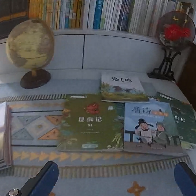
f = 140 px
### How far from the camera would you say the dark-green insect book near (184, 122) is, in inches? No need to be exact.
Approximately 16 in.

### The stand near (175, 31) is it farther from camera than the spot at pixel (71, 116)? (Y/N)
Y

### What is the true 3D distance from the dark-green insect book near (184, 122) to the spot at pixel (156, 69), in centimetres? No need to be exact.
Estimated: 33 cm.

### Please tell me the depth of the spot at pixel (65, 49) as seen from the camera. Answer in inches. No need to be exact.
Estimated at 24 in.

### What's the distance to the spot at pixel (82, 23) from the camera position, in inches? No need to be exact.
22 in, roughly.

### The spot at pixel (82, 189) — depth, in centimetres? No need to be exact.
I'd estimate 25 cm.

